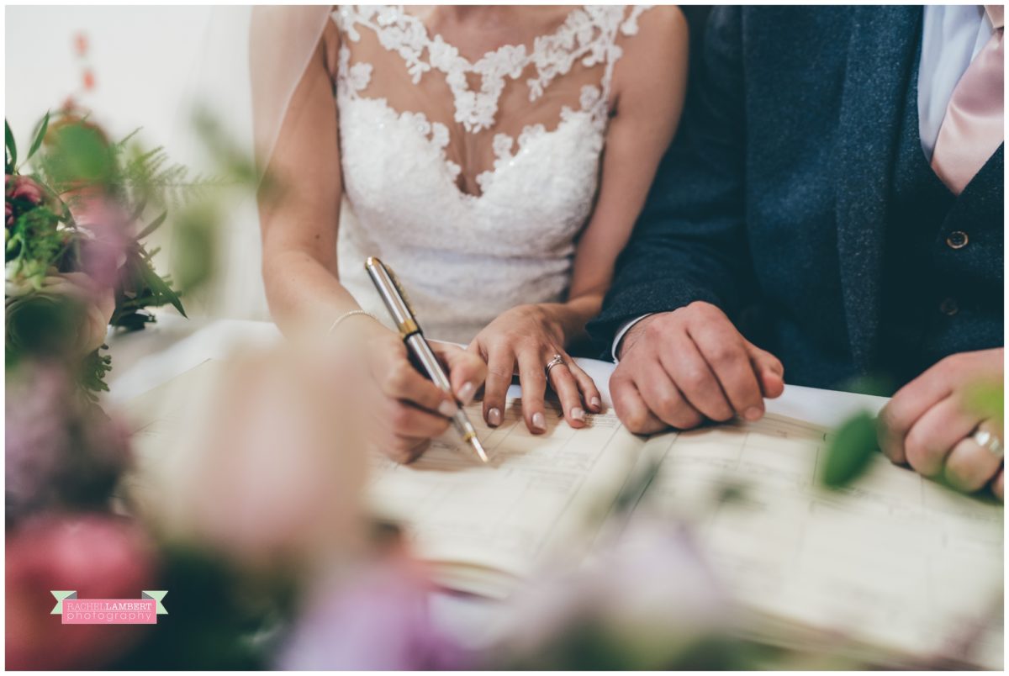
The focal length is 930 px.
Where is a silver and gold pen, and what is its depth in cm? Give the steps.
Pixel: (419, 343)
Endpoints: (370, 256), (483, 460)
Apparent size = sqrt((483 - 370)**2 + (460 - 256)**2) = 233 px
Real size ~ 13.0 cm
Depth = focal length * real size / apparent size = 930 * 13.0 / 233 = 51.9 cm
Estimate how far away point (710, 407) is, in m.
0.563
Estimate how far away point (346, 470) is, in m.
0.246
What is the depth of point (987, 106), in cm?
69.1
